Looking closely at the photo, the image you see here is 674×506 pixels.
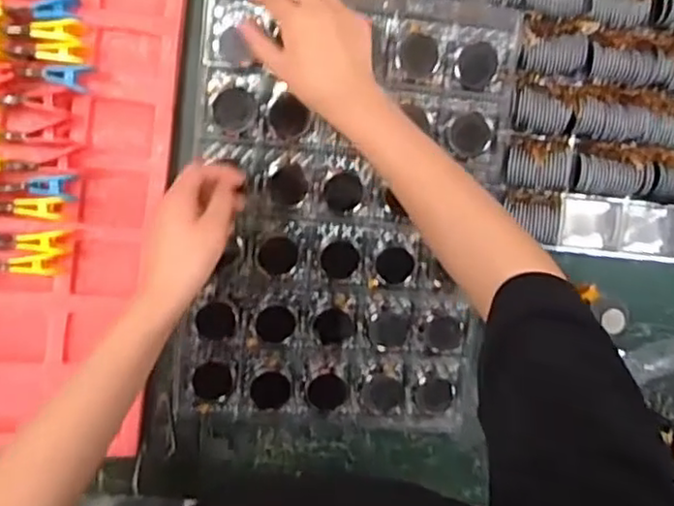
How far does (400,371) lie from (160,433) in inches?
10.18

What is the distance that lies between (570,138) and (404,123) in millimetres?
263

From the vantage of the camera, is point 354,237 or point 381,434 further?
point 381,434

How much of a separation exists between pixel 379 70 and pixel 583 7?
23.3cm

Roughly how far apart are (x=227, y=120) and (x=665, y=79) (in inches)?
18.19

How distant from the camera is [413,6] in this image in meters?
0.607

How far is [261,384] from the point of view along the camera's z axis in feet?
2.300

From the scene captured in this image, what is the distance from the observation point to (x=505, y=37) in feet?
2.060

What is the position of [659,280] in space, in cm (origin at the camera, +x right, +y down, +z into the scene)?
(37.6, 3.0, 77.7)

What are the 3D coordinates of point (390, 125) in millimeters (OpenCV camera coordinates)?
(42, -100, 507)

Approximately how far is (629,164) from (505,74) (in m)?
0.169

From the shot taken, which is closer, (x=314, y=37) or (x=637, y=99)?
(x=314, y=37)

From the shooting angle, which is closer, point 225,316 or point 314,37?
point 314,37

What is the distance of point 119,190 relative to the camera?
0.679 metres

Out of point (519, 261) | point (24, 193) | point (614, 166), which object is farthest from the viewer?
point (614, 166)

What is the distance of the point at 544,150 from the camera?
684 mm

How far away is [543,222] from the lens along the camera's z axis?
70.1 cm

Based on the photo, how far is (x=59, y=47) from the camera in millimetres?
615

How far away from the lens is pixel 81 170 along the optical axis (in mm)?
662

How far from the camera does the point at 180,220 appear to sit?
529 mm

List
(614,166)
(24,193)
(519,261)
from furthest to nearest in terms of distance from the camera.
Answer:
(614,166), (24,193), (519,261)

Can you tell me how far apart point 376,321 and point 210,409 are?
0.190 meters

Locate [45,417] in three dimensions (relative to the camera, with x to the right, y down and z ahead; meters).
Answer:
(-0.193, 0.106, 0.463)
